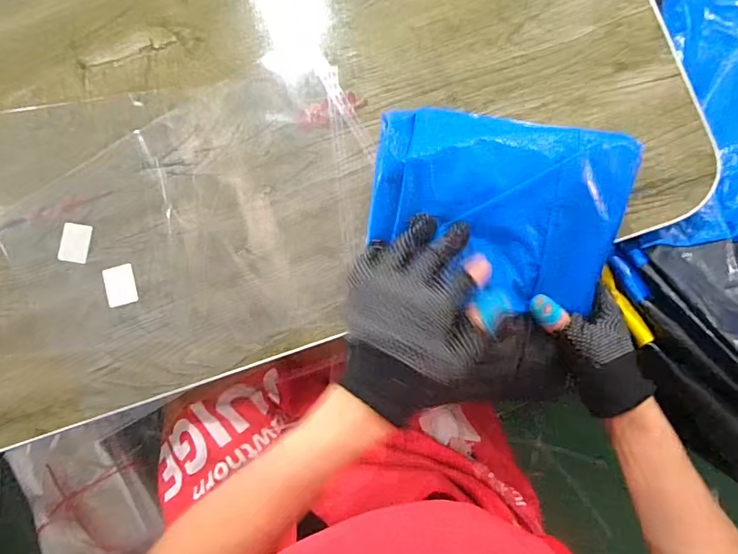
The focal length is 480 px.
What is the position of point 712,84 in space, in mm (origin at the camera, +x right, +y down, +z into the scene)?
(375, -208, 540)

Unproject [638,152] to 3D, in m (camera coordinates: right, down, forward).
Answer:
(0.214, -0.097, 0.389)

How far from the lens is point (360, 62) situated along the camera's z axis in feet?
1.612

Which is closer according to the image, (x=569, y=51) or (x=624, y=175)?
(x=624, y=175)

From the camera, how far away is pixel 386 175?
15.50 inches

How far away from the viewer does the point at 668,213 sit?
1.483ft

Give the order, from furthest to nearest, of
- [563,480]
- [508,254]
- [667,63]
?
[563,480], [667,63], [508,254]

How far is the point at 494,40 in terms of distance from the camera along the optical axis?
19.18 inches

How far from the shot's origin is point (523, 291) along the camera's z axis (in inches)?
15.53

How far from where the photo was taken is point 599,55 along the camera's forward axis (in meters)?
0.479

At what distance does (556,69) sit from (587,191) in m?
0.161

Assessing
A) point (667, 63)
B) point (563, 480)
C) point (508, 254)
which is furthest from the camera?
point (563, 480)

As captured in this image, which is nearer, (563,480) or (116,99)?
(116,99)

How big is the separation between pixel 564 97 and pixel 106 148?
1.518ft

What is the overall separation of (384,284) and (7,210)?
41.9cm

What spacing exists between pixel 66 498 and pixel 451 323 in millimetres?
884

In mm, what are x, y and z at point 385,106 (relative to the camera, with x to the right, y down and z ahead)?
(16, -167, 484)

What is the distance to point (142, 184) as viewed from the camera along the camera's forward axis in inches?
19.56

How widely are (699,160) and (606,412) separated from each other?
0.828 feet

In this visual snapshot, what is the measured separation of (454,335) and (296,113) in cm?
28.9

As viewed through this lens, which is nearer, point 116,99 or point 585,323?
point 585,323

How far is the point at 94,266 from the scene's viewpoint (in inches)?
18.92

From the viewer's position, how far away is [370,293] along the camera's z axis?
355 mm
